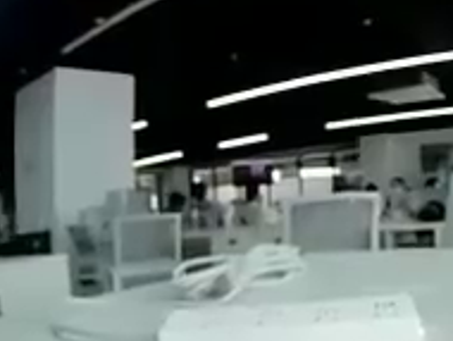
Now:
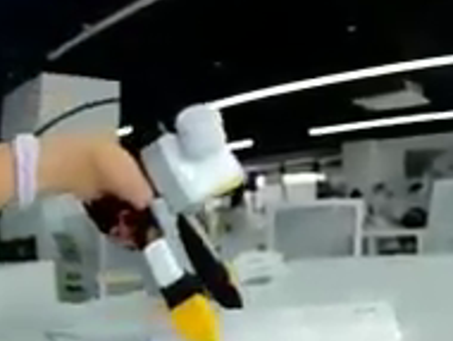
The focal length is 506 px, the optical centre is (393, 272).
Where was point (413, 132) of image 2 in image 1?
[429, 126]
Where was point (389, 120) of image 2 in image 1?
[406, 114]
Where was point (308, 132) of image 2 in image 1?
[324, 126]
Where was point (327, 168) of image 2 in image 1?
[343, 161]
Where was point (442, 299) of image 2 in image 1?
out of view
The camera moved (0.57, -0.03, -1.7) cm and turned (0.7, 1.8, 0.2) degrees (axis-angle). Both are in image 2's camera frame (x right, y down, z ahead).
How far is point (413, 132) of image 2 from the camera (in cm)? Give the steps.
Match in image 1: (429, 126)
Lens distortion: too large to triangulate
Depth by eye ~ 492.5 cm
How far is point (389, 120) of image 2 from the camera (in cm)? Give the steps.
Match in image 1: (406, 114)
Lens distortion: too large to triangulate
Depth by eye ~ 492.2 cm
